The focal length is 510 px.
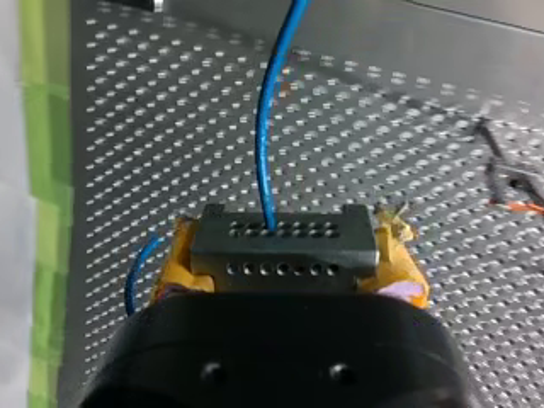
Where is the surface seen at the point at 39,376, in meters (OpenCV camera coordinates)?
(-0.305, 0.227, 0.677)

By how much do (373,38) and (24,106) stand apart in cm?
34.4

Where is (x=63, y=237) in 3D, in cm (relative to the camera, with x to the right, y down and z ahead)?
(-23.1, 3.7, 57.1)

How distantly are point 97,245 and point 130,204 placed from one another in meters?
0.071

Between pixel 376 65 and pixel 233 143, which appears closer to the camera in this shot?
pixel 376 65

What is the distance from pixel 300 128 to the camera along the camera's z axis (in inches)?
17.88

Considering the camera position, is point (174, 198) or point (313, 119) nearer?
point (313, 119)

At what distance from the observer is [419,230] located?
46.7 cm

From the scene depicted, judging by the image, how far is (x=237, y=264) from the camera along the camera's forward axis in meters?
0.121

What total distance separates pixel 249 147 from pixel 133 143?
11.7 centimetres

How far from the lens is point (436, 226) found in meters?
0.462

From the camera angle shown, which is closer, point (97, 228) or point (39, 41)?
point (39, 41)

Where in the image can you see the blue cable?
[262, 128]

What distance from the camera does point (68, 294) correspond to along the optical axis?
0.605 meters

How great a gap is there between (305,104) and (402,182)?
0.111m

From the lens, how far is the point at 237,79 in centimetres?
45.0

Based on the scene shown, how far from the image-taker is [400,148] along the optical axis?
0.440 meters

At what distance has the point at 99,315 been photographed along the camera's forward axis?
0.607 meters

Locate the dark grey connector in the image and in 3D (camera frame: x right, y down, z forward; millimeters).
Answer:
(283, 240), at (3, 9, 122)
